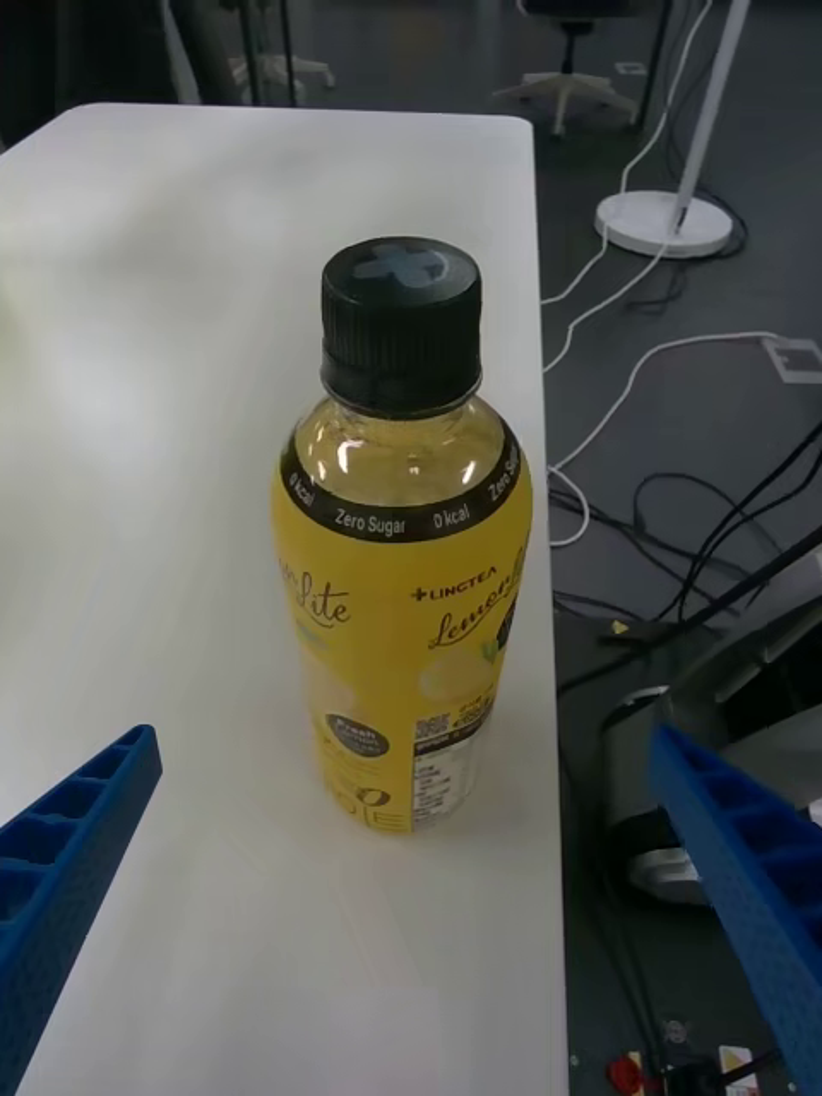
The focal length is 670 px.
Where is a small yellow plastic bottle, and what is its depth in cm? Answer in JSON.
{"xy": [401, 531], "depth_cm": 13.5}
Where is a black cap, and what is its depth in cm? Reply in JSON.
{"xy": [393, 326], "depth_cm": 11.3}
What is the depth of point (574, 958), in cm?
67.5
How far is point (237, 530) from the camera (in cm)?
36.3
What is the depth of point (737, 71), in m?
3.58
